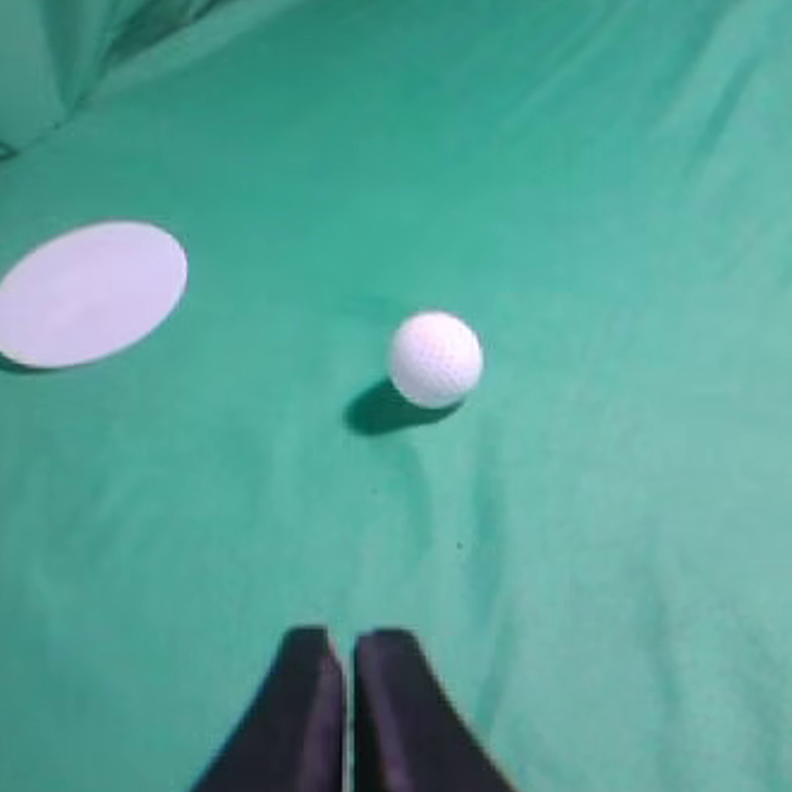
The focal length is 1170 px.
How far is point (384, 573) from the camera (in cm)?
45.4
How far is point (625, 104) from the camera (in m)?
0.68
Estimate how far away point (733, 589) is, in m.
0.40
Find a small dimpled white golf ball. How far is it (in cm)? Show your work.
Position in the image: (434, 348)
Edges: (436, 312), (436, 407)
Size in pixels = 407 - 312 = 95 px
Real size ~ 4.1 cm
Distance from the camera = focal length * real size / size in pixels = 1170 * 4.1 / 95 = 50.5 cm
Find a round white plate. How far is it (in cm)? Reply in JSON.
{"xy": [89, 293], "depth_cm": 69.3}
